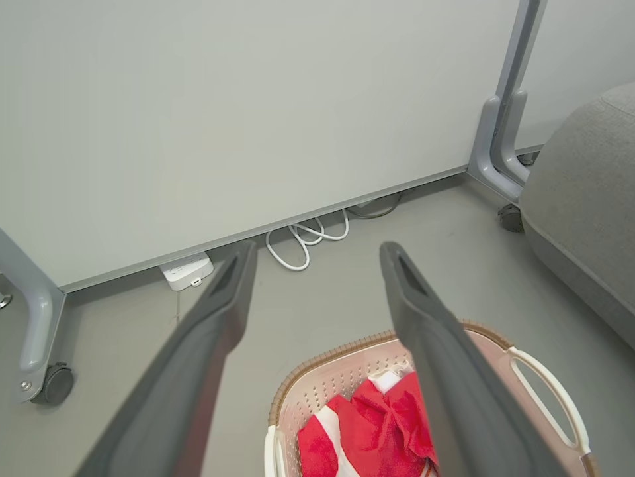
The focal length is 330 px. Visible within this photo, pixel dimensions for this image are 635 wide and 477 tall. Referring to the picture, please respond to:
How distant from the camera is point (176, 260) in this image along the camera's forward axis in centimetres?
68.6

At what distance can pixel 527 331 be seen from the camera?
540mm

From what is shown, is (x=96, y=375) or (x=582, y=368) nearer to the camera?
(x=582, y=368)

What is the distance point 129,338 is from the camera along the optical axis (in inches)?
23.88

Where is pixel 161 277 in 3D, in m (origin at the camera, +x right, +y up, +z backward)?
(-0.336, -0.083, -0.707)

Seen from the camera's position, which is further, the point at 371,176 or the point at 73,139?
the point at 371,176

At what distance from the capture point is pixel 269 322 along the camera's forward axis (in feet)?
1.98

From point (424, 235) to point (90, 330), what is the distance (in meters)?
0.71

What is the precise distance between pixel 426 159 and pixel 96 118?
609mm

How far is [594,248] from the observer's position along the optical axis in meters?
0.45

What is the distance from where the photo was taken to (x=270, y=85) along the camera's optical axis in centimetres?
49.5

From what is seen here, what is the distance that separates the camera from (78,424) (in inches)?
19.79

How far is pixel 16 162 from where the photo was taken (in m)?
0.45

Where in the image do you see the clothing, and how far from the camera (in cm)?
(368, 430), 36.6 cm

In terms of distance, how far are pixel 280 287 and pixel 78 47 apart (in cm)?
48.3

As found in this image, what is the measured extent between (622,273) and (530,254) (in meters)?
0.24

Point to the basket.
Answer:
[540, 391]

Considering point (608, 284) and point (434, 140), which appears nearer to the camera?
point (608, 284)

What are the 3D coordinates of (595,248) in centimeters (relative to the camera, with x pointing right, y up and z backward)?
(40.1, -1.4, -44.6)
